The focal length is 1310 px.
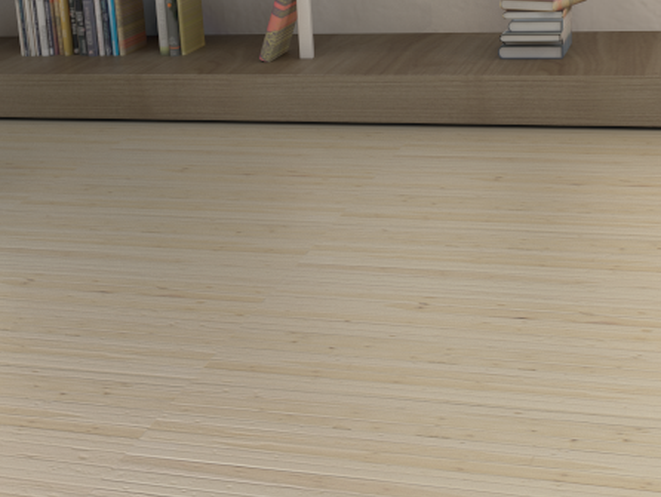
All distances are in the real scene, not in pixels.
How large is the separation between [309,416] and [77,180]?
1678 millimetres

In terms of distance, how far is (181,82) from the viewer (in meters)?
4.22

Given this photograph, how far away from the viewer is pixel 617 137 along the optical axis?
3797mm

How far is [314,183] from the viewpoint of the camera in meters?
3.53

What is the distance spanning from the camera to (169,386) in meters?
2.37

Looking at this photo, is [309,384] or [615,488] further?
[309,384]

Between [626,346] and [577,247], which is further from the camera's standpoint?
[577,247]

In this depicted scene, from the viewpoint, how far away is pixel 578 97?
3870 millimetres

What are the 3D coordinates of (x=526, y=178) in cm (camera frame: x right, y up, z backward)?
(51, 18, -346)

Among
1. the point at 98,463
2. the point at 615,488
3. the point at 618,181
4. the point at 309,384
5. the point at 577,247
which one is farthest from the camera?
the point at 618,181

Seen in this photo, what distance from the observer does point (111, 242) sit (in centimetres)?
316

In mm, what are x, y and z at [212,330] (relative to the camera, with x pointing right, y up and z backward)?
(-233, -160, -2608)

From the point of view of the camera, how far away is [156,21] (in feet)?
16.2

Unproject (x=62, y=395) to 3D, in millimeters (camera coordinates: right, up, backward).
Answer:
(-479, -261, -2362)

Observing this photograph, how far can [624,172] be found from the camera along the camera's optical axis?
3.46m

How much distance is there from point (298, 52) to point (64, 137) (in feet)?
2.79

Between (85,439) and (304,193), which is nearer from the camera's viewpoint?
(85,439)

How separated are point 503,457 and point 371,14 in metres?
2.88

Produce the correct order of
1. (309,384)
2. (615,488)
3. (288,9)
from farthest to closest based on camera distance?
(288,9) > (309,384) > (615,488)

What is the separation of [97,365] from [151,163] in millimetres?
1419

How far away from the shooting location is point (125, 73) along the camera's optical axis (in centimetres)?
429

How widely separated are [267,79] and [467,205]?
1.10 metres

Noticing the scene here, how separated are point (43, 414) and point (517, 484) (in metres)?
0.83
